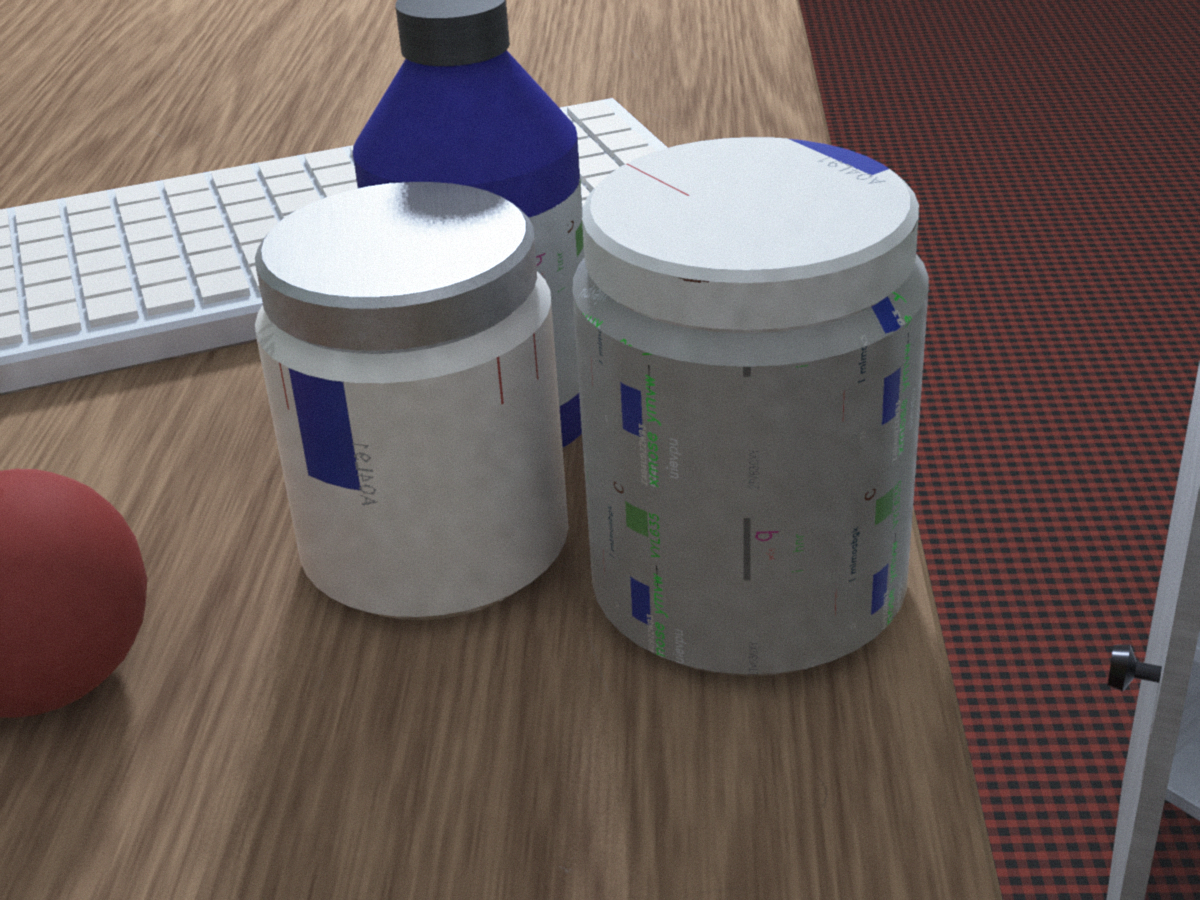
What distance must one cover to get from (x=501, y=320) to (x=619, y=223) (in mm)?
44

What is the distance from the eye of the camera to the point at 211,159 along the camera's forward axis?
683 mm

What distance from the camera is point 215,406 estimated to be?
505 millimetres

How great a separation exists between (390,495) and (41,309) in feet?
0.706

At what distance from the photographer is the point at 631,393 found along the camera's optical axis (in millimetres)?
345

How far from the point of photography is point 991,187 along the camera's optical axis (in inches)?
96.52

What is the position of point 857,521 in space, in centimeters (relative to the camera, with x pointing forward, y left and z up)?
(35.8, -5.9, -1.6)

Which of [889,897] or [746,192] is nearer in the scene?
[889,897]

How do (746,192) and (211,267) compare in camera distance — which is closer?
(746,192)

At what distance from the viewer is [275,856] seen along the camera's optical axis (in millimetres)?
342

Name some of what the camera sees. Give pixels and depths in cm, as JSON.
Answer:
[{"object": "jar", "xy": [750, 400], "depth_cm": 33.3}]

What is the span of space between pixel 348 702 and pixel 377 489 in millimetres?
53

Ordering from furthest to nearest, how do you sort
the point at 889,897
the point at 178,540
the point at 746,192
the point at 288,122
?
the point at 288,122 > the point at 178,540 > the point at 746,192 > the point at 889,897

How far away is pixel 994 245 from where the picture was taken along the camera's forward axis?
2282mm

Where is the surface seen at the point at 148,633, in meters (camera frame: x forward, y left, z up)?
(0.409, 0.119, -0.048)

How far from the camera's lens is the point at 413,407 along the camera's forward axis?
0.366 metres

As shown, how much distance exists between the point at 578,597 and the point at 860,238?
0.132 m

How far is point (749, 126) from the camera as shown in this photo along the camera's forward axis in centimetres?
68.3
